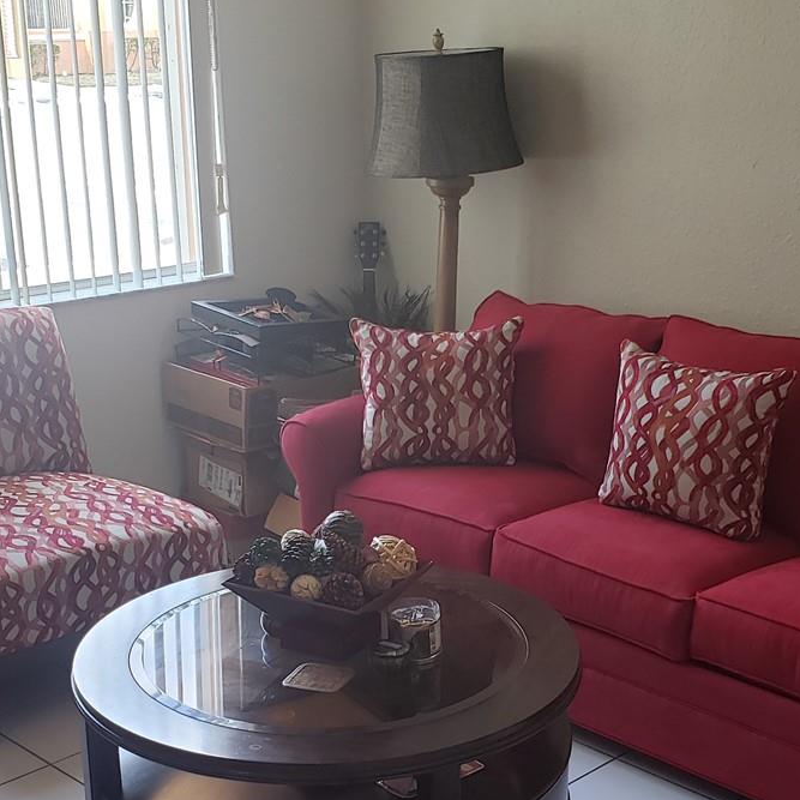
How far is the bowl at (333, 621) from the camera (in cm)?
272.4
